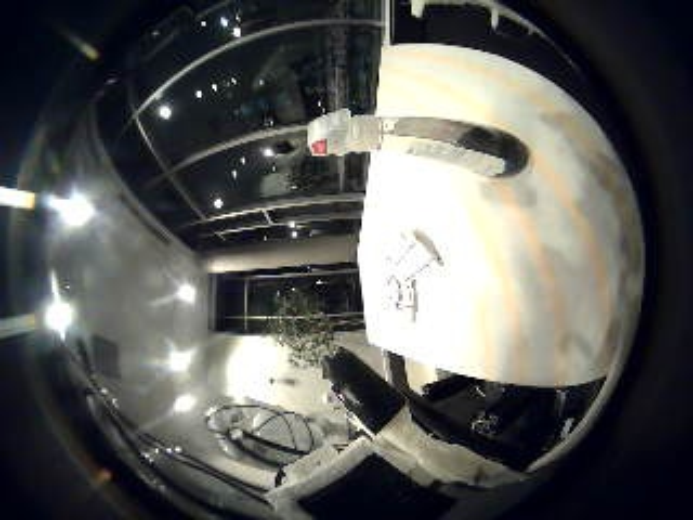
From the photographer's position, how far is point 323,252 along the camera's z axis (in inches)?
122.38

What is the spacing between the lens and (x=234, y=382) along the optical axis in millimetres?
2653

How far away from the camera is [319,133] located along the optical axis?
114 mm

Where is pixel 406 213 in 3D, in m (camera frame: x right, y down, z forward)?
(0.198, -0.129, 0.490)

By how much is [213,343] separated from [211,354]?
0.287 metres

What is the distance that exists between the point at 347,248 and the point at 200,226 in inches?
124.91

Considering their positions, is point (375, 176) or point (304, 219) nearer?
point (375, 176)

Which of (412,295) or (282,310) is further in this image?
(282,310)

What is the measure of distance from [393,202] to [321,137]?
1.727ft

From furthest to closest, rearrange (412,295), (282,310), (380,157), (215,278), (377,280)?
(215,278), (282,310), (377,280), (380,157), (412,295)

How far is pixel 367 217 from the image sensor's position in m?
1.134

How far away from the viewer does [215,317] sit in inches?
134.04

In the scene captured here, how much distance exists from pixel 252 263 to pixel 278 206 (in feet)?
4.488

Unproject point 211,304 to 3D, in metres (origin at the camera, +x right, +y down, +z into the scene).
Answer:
(-3.348, 1.269, 3.400)

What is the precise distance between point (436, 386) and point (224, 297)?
4.947m

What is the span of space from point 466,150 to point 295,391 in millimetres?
4058

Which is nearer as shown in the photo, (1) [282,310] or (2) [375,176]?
(2) [375,176]

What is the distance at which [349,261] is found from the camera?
10.676 ft

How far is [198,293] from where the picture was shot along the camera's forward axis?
3.021 m

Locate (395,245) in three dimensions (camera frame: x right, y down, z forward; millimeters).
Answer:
(135, -23, 414)

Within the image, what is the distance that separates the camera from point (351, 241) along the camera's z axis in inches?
122.84

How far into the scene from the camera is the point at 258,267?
3.210m

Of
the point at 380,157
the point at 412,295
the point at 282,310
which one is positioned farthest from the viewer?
the point at 282,310
